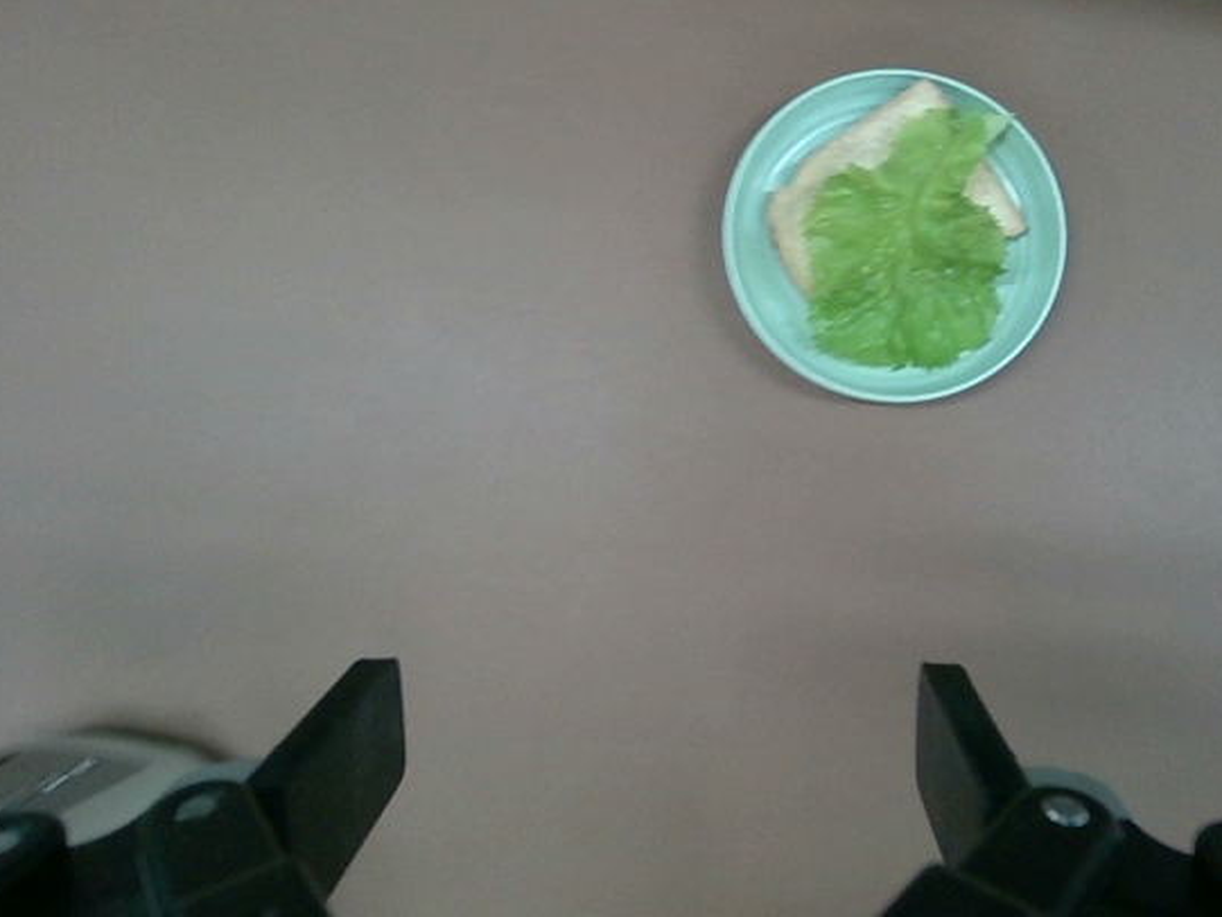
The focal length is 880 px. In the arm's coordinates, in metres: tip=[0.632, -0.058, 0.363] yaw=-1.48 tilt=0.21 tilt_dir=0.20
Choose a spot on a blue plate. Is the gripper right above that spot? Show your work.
Blue plate: pixel (775, 308)
Going straight down, the gripper lands at: (714, 563)
Offset right in the picture ~ 0.041 m
Offset up in the picture ~ 0.149 m
Picture right, in the arm's axes = (cos(yaw), sin(yaw)) = (cos(-1.48), sin(-1.48)) = (0.091, -0.996)
Picture up, in the arm's axes = (-sin(yaw), cos(yaw)) = (0.996, 0.091)
Move = offset right * picture right + offset up * picture up = 0.041 * (0.091, -0.996) + 0.149 * (0.996, 0.091) = (0.152, -0.027) m
Goal = tip + move = (0.632, -0.058) + (0.152, -0.027) = (0.784, -0.085) m
Length of the move = sqrt(0.152**2 + (-0.027)**2) = 0.154 m
Lined up (within 0.02 m)? 0.154 >= 0.02, so no
